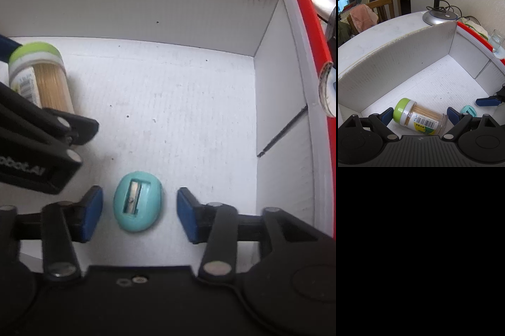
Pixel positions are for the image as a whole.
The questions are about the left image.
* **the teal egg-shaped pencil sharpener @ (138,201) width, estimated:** 3 centimetres
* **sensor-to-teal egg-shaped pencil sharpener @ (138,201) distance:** 16 centimetres
